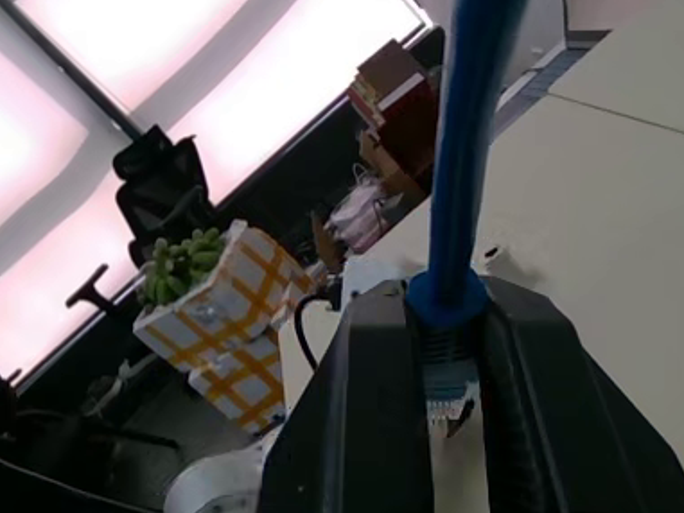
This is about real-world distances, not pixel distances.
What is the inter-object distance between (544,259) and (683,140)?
0.412ft

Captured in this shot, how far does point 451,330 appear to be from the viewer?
0.291ft

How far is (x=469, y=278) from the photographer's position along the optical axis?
0.089m

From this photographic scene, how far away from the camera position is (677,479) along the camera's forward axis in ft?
0.205

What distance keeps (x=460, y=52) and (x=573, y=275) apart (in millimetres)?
424

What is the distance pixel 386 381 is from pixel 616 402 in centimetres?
2.2

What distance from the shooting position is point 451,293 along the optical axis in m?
0.087

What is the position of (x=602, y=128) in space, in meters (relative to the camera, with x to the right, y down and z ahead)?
(0.215, -0.106, 0.574)

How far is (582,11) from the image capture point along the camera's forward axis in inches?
41.27

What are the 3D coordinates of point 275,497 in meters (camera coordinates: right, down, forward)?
(-0.006, 0.021, 0.063)

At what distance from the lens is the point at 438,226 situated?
0.259 ft

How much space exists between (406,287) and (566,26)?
1.110 metres

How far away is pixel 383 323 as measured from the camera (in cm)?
7.9

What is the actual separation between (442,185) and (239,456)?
1.028 feet

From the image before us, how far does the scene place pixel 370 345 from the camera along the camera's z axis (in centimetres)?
7.5

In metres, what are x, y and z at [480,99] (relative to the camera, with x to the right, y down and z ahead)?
(0.012, -0.014, 0.063)

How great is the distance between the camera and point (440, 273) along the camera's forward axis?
3.34 inches

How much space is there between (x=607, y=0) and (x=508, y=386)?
105.0 centimetres
